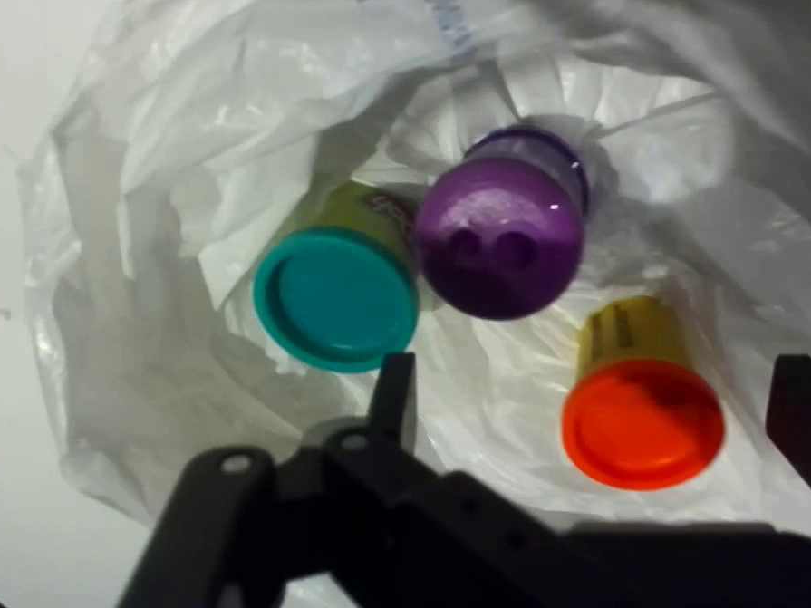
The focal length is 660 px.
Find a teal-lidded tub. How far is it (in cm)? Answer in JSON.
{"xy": [335, 300], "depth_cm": 20.5}
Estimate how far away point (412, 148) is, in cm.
22.2
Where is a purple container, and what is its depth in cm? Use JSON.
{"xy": [499, 236], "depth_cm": 17.1}
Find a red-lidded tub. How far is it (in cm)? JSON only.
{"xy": [642, 422], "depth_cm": 21.4}
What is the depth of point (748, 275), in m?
0.226
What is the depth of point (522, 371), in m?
0.268
